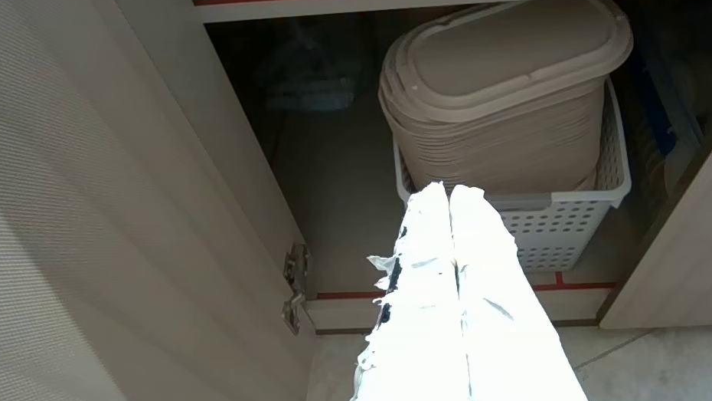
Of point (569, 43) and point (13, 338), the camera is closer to point (13, 338).
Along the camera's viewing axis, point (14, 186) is 25 cm out.
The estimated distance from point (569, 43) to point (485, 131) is 11 cm.
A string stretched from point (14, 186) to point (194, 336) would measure 19 cm.
